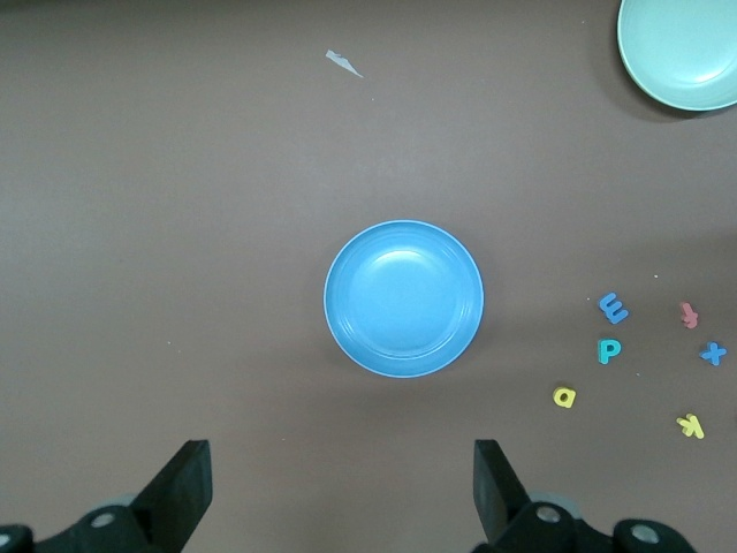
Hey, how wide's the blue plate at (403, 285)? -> 19.7 cm
